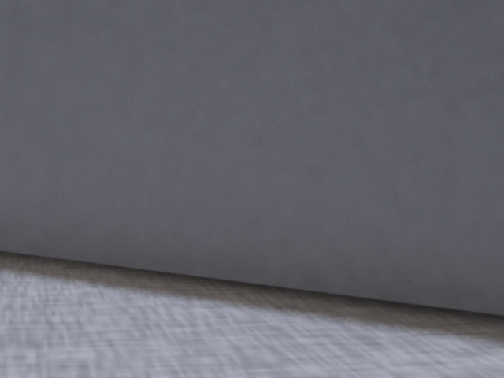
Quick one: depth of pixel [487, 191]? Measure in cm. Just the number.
26.8
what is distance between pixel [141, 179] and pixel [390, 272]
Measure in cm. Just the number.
9.2
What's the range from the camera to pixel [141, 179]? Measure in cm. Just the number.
33.4
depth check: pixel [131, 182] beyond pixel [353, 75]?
yes
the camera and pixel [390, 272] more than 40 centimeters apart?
no
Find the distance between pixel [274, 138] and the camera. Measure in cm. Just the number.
30.4
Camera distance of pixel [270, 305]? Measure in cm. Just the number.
28.7
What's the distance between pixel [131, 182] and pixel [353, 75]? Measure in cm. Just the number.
8.7
